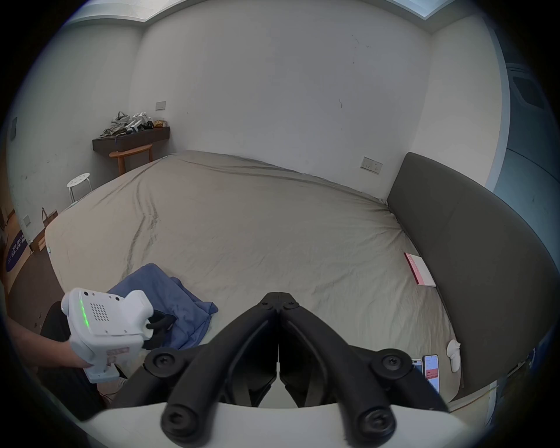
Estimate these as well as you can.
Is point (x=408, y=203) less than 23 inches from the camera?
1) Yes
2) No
2)

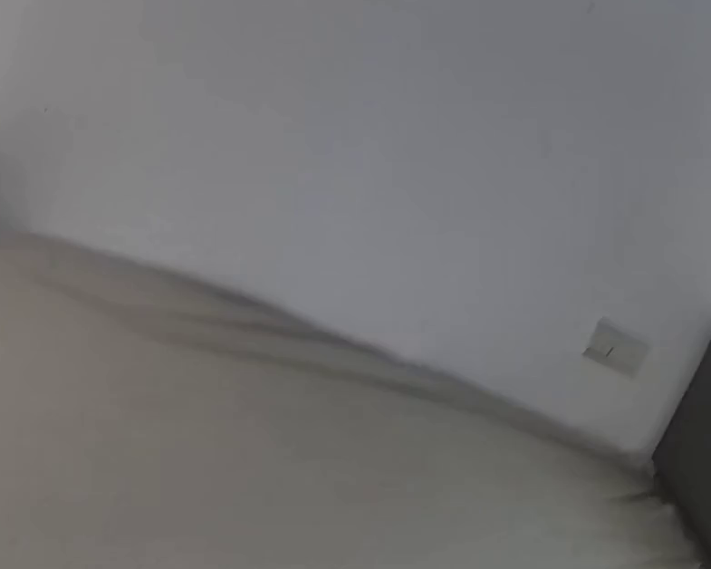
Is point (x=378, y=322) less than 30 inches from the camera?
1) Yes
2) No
2)

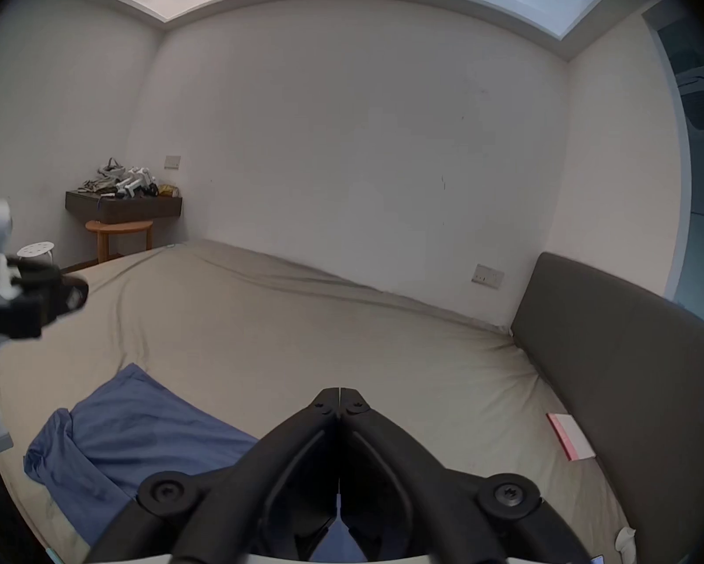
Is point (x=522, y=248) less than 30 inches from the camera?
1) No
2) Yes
1)

